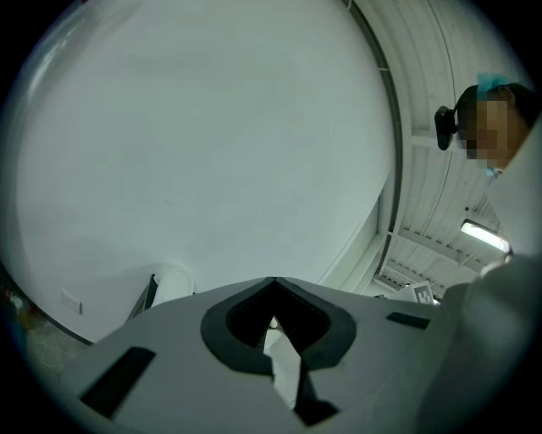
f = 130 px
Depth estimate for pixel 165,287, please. roughly 0.245 m
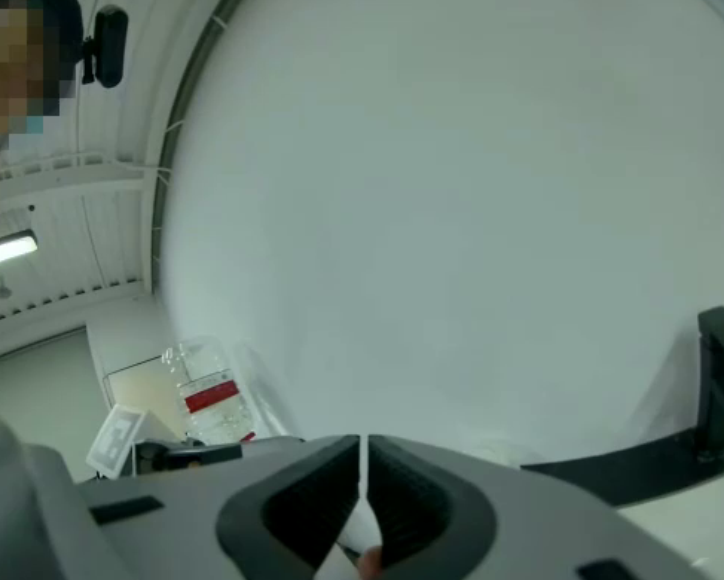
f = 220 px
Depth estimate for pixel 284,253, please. roughly 0.524 m
